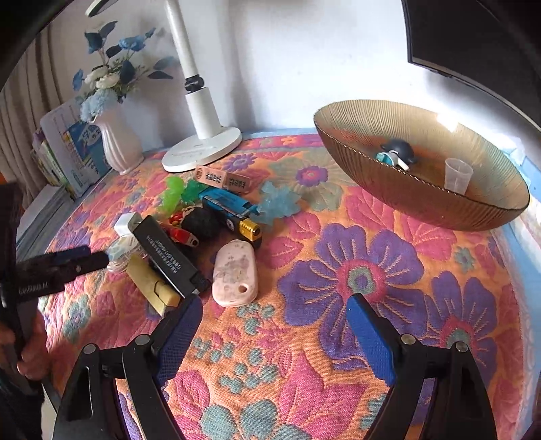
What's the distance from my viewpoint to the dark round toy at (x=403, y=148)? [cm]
21.1

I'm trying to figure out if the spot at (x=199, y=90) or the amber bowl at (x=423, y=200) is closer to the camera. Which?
amber bowl at (x=423, y=200)

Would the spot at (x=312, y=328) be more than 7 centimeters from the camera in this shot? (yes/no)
yes

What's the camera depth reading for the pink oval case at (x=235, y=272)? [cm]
14.9

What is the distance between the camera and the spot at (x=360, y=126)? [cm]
25.3

